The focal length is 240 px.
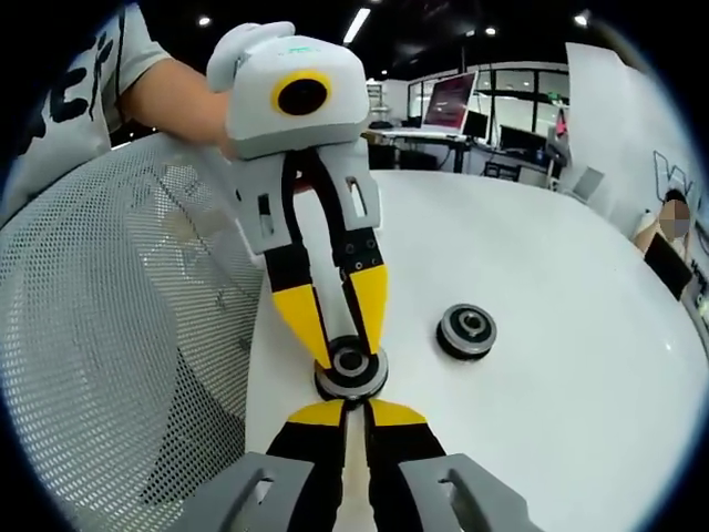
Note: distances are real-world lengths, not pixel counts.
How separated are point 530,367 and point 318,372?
0.15 metres

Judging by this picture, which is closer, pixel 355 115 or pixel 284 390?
pixel 355 115

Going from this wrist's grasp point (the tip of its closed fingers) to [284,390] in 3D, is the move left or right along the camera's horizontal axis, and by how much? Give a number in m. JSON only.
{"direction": "left", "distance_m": 0.049}

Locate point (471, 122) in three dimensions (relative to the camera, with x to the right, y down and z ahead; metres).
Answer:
(1.267, -1.769, 1.891)

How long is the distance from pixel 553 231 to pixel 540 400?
37.3 cm

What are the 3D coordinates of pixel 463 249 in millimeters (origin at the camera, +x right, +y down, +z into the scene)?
(125, -39, 250)

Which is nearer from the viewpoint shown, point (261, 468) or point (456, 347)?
point (261, 468)

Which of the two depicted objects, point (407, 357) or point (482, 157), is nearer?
point (407, 357)

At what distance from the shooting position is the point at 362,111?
3.73 inches

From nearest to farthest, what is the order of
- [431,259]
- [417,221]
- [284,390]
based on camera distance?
[284,390] → [431,259] → [417,221]

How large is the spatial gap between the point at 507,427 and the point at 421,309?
0.11 metres

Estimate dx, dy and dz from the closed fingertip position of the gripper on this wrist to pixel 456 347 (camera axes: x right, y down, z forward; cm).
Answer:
(5.9, -2.2, 0.9)

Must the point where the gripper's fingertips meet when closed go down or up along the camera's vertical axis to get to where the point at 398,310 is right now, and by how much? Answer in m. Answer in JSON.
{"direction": "up", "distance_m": 0.040}

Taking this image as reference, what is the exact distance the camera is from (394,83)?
11.854 ft

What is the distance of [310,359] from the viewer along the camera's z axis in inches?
5.83

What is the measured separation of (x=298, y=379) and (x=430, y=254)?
182mm

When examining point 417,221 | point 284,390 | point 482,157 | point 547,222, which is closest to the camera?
point 284,390

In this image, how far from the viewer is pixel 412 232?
0.28 m

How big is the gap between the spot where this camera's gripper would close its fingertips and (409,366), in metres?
0.04

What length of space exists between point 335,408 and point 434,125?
878 millimetres

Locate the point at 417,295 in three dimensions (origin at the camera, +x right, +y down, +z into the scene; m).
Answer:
(0.052, 0.010, 0.194)

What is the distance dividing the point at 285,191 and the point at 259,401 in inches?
4.96

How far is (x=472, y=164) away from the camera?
1.66 meters

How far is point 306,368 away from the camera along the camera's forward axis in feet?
0.47

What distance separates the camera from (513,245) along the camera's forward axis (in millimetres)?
266

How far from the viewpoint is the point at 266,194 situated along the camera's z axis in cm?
11.3

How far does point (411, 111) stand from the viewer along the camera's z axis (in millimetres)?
3971
